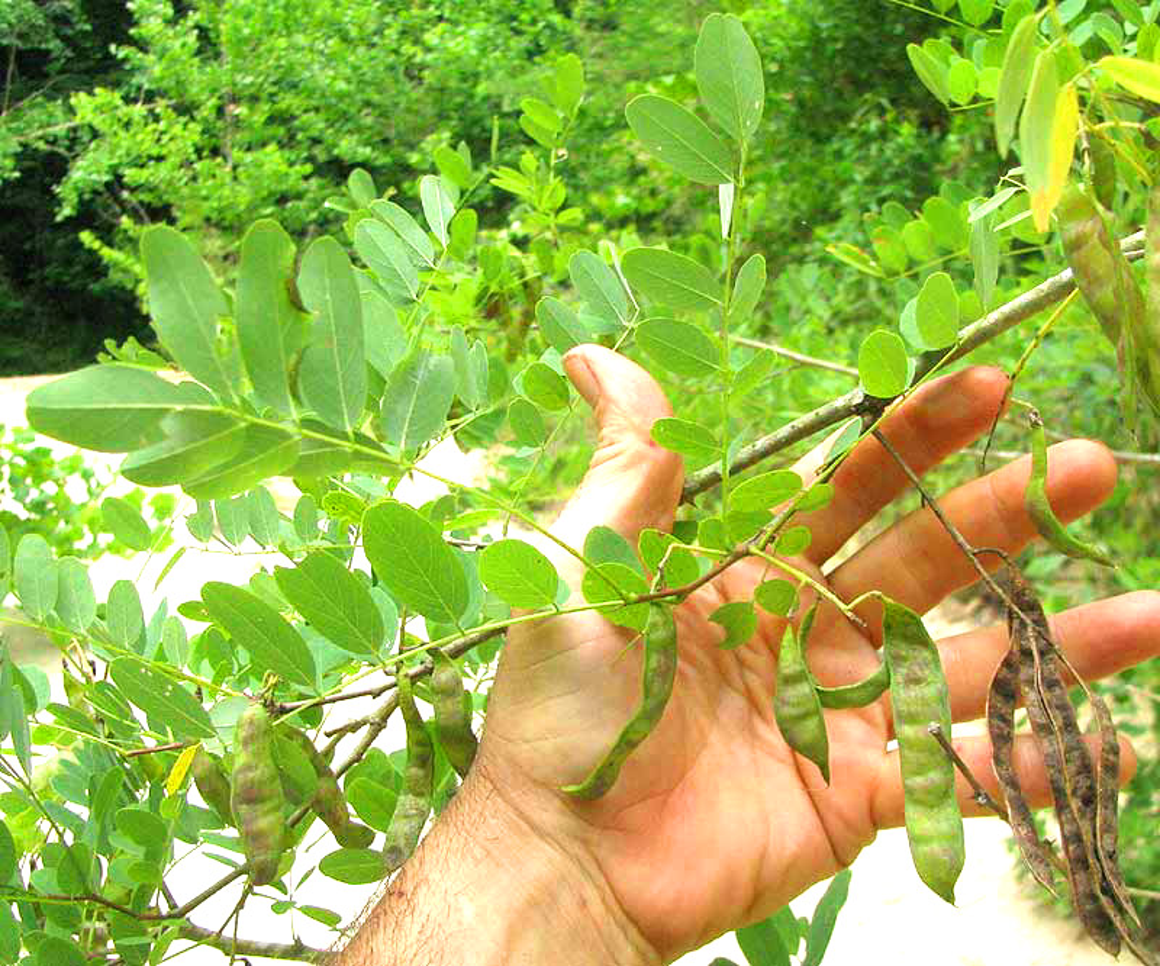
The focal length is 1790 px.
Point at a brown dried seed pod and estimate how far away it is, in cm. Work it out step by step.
Position in the image: (1005, 769)
Opposite edges: (1005, 656), (1046, 888)
Apparent span = √((1046 - 1005)² + (888 - 656)²) = 236 px
Physical span ≈ 6.3 cm
Depth = focal length · physical span / apparent span = 1790 · 6.3 / 236 = 47.8 cm
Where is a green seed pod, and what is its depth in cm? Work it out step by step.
Position in the image: (924, 749)
Opposite edges: (904, 607), (947, 900)
Apparent span = √((947 - 904)² + (900 - 607)²) = 296 px
Physical span ≈ 7.4 cm
Depth = focal length · physical span / apparent span = 1790 · 7.4 / 296 = 44.8 cm
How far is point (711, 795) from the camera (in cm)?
59.0
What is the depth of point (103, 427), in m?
0.37
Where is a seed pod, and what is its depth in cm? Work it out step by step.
Position in the image: (1063, 765)
Opposite edges: (1014, 573), (1109, 953)
Apparent span = √((1109 - 1014)² + (953 - 573)²) = 392 px
Physical span ≈ 10.3 cm
Depth = focal length · physical span / apparent span = 1790 · 10.3 / 392 = 47.0 cm
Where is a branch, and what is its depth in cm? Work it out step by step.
Position in the image: (924, 367)
Opposite edges: (680, 498), (1141, 237)
Apparent span = √((1141 - 680)² + (498 - 237)²) = 530 px
Physical span ≈ 15.1 cm
Depth = focal length · physical span / apparent span = 1790 · 15.1 / 530 = 51.0 cm
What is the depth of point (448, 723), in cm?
48.6
